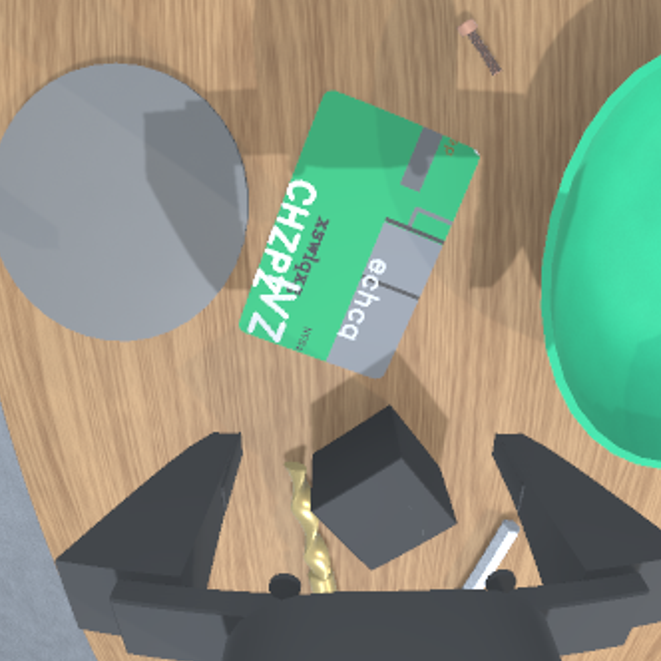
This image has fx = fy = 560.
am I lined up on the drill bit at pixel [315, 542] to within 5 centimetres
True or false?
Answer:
False.
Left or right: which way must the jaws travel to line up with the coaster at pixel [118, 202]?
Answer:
Left.
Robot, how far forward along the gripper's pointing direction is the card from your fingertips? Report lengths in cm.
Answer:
Roughly 5 centimetres.
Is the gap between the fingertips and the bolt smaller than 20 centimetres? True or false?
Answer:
True.
